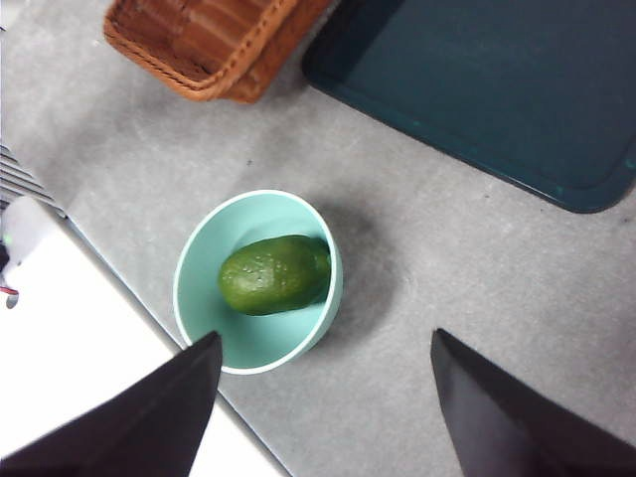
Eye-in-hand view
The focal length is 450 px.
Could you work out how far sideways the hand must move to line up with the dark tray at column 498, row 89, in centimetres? right: 12.1cm
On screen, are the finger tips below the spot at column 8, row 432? no
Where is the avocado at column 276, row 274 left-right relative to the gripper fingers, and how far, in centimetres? left: 3.2cm
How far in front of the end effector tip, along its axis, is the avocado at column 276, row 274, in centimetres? about 15.5cm
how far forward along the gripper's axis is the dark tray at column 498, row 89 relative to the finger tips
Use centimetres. about 22.9cm
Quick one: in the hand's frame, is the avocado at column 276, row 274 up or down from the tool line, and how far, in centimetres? down: 5.5cm
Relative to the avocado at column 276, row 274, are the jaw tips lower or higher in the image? lower
